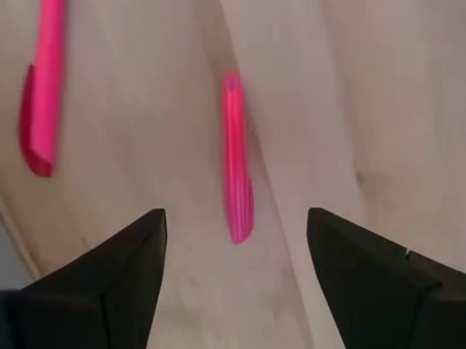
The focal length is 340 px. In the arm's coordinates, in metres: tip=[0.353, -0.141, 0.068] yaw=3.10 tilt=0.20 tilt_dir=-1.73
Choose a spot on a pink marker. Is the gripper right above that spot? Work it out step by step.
Pink marker: at (238, 179)
Going straight down, the gripper lands at: (226, 185)
Error right in the picture ≈ 0.006 m
Error up in the picture ≈ 0.003 m
Picture right, in the arm's axes = (cos(yaw), sin(yaw)) = (cos(3.10), sin(3.10)) = (-0.999, 0.042)
Picture up, in the arm's axes = (-sin(yaw), cos(yaw)) = (-0.042, -0.999)
Move = error right × picture right + error up × picture up = 0.006 × (-0.999, 0.042) + 0.003 × (-0.042, -0.999) = (-0.006, -0.003) m
New position = tip + move = (0.353, -0.141) + (-0.006, -0.003) = (0.347, -0.144) m
Length of the move = √((-0.006)² + (-0.003)²) = 0.007 m
Lined up (within 0.02 m)? 0.007 < 0.02, so yes
